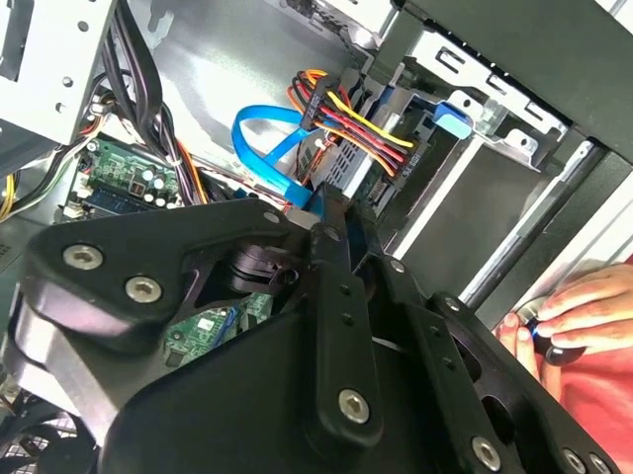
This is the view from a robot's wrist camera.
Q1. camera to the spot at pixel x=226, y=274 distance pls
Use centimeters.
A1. roughly 10.9 centimeters

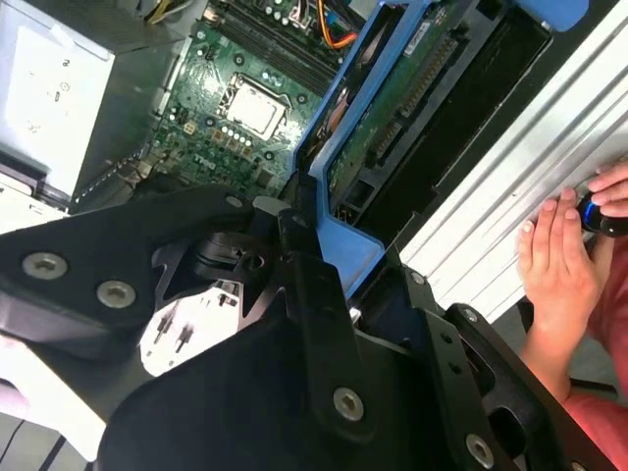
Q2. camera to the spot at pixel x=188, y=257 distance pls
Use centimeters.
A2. roughly 10.4 centimeters

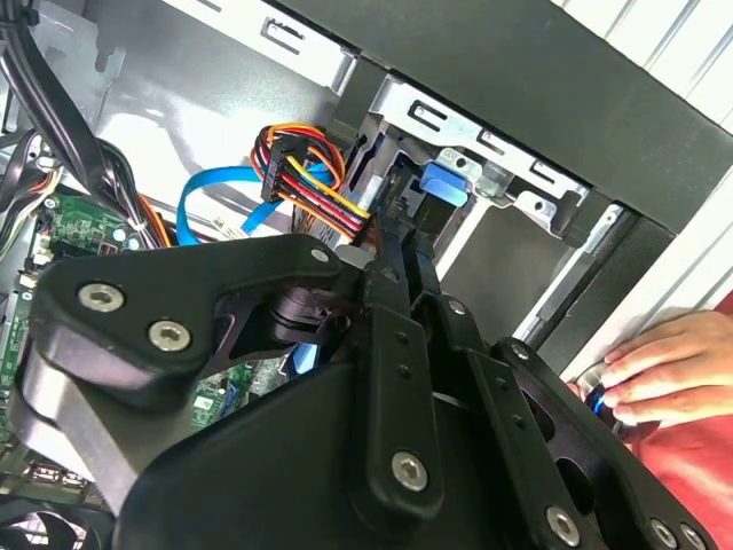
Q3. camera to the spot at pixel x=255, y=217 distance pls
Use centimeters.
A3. roughly 25.6 centimeters

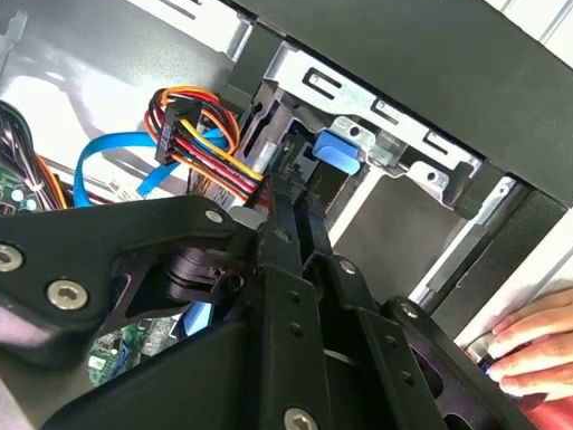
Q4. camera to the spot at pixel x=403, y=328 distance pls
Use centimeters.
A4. roughly 11.8 centimeters

